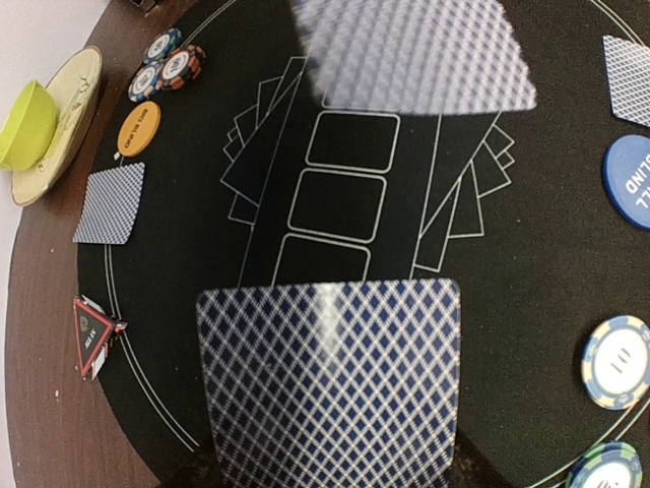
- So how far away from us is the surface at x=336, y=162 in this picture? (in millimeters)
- approx. 170 mm
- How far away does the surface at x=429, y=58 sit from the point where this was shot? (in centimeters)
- approx. 16.3 cm
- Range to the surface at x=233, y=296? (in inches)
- approx. 2.7 in
